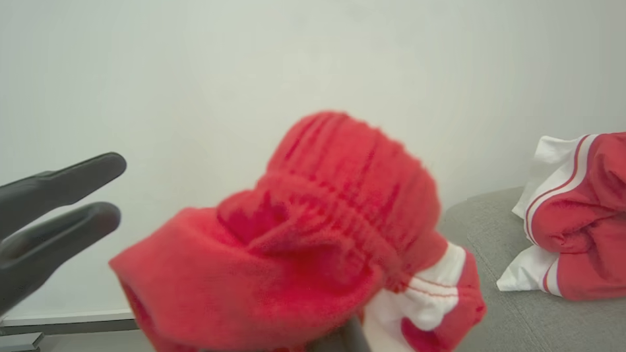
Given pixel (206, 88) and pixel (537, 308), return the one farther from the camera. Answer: Pixel (206, 88).
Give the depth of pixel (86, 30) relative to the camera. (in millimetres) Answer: 544 millimeters.
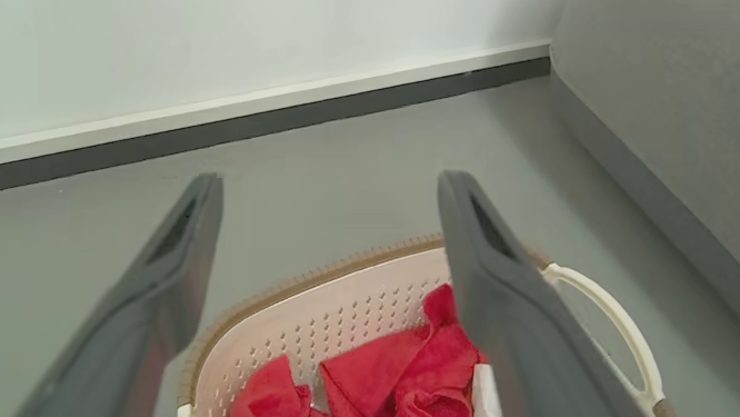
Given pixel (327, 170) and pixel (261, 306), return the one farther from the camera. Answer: Pixel (327, 170).
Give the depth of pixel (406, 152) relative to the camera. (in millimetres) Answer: 707 millimeters.
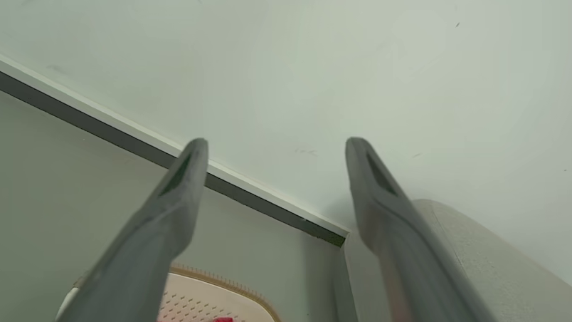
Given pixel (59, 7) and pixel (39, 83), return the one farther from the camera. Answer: Pixel (39, 83).
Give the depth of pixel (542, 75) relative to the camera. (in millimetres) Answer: 687 millimeters.
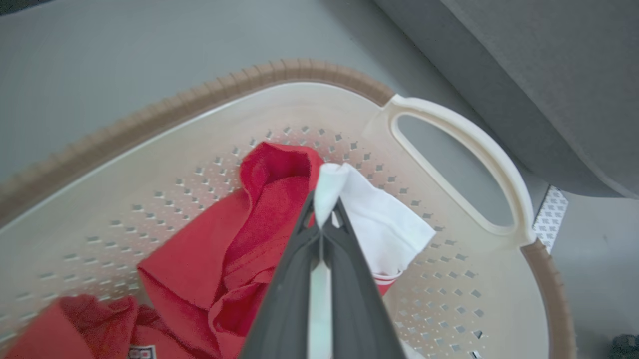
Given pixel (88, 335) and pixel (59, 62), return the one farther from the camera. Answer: Pixel (59, 62).
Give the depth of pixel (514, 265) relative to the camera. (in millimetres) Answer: 129 millimeters.
